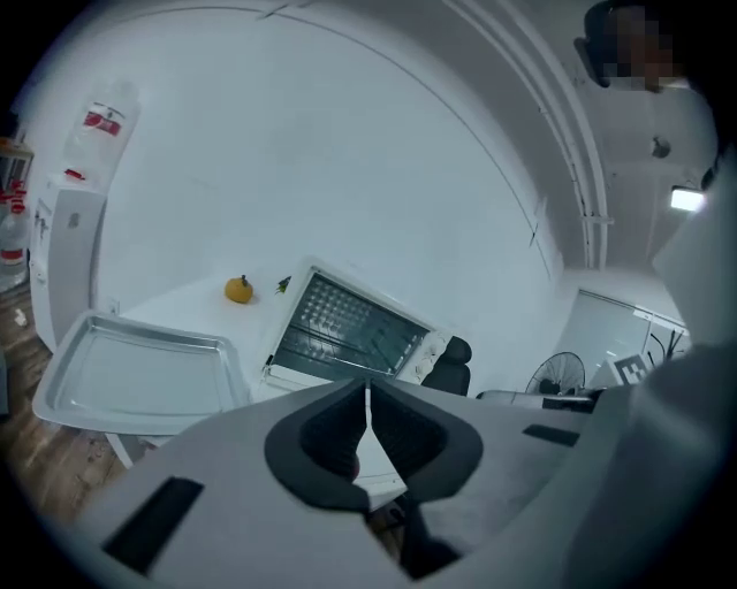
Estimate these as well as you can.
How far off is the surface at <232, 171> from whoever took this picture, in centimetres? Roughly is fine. 48 cm
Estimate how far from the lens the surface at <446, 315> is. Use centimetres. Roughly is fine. 99 cm
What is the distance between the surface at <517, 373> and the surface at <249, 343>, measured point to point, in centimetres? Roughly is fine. 293 cm
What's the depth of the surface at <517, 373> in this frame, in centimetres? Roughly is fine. 183 cm
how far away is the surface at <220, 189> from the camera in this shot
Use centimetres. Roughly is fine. 48 cm
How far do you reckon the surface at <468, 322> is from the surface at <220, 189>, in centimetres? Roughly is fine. 150 cm
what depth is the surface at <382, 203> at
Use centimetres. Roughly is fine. 70 cm
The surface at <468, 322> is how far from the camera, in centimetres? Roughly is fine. 109 cm
